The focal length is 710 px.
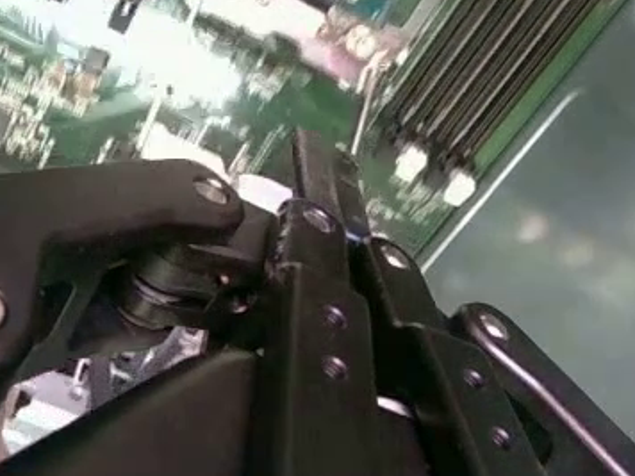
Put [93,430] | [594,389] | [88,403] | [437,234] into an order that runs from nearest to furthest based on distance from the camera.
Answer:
[93,430], [594,389], [88,403], [437,234]

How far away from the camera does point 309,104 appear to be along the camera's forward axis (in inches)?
9.64

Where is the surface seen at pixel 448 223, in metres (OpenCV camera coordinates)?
(0.050, -0.006, 0.275)

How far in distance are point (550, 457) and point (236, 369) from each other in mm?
52

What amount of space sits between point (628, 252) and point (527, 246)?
0.136 feet

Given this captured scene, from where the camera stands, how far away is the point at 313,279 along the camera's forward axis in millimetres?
99

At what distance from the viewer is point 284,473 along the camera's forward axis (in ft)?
0.215

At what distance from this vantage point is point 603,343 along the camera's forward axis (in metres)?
0.188

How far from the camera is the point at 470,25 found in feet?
0.763

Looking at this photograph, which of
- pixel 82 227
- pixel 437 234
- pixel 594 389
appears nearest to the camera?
pixel 82 227

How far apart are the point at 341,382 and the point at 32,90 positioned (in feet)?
0.636

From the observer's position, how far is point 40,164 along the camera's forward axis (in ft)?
0.822

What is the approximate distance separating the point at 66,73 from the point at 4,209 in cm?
16.6

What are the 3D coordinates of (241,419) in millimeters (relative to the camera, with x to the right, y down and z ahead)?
(-8, 20, 78)

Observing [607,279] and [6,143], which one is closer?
[607,279]

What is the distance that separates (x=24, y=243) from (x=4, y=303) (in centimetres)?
1.1

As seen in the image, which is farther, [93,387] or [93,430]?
[93,387]

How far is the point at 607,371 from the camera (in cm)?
18.4

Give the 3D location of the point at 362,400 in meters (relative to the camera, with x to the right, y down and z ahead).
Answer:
(0.005, 0.018, 0.081)

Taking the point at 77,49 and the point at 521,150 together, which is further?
the point at 521,150

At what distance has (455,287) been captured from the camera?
257mm

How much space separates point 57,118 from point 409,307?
0.173 meters

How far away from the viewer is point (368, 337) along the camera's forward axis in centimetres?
9.4
